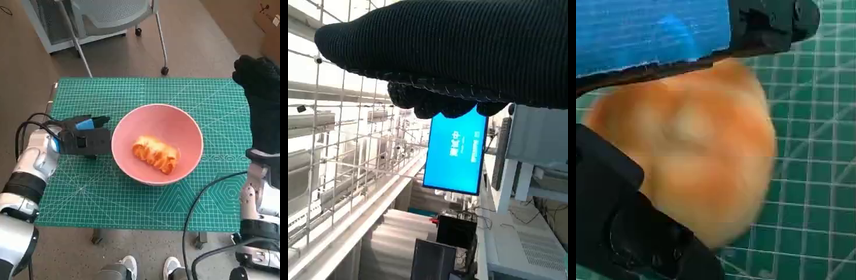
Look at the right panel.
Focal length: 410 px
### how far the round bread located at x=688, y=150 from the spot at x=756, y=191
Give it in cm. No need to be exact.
approx. 3cm

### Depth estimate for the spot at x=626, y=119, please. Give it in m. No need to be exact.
approx. 0.13m

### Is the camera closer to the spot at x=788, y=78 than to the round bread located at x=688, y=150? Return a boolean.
false

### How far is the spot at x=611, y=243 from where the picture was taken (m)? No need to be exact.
approx. 0.09m

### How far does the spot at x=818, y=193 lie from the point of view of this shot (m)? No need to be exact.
approx. 0.16m

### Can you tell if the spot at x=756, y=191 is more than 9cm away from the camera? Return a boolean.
true

